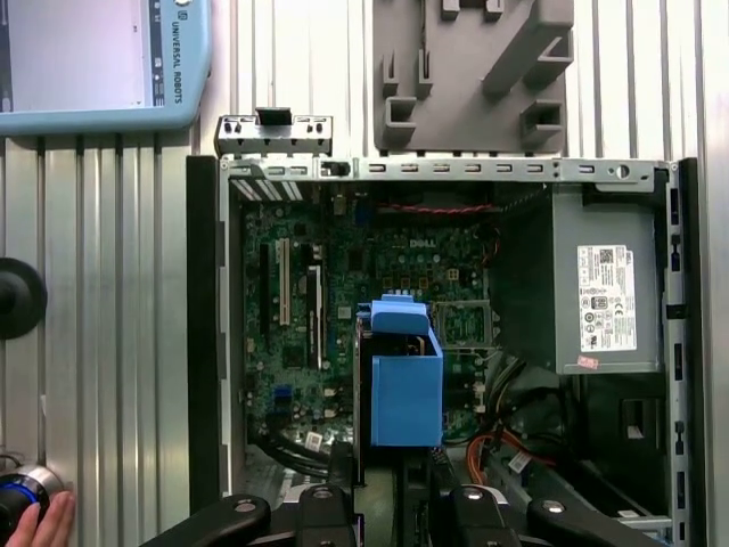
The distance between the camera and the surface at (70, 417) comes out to 46 cm.
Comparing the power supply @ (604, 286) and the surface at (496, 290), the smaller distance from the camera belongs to the power supply @ (604, 286).
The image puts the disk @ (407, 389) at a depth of 12 cm.
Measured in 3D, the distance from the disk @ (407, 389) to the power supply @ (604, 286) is 26 cm.
